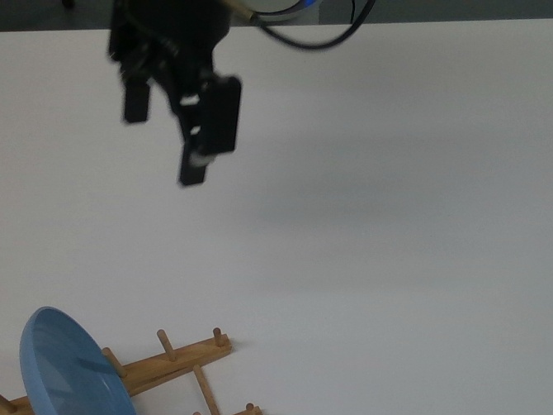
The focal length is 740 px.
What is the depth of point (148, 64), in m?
0.568
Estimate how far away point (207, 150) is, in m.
0.540
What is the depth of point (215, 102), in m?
0.520
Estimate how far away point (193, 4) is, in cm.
49.6
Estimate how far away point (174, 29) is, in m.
0.505
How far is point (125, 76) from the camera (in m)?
0.599
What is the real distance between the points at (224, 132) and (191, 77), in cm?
4.5
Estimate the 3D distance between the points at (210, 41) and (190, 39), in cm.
1.6
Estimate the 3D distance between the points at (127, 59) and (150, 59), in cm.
2.8
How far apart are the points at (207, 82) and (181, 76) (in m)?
0.038
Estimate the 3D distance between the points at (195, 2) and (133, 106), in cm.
15.1
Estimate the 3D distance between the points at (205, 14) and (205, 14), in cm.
0.1
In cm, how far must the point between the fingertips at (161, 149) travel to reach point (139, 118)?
4.3
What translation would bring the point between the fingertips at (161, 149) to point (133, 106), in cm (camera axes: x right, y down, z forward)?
-2.5, -3.8, 0.7
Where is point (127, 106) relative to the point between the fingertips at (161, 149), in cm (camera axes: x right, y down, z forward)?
-2.9, -3.7, 0.3
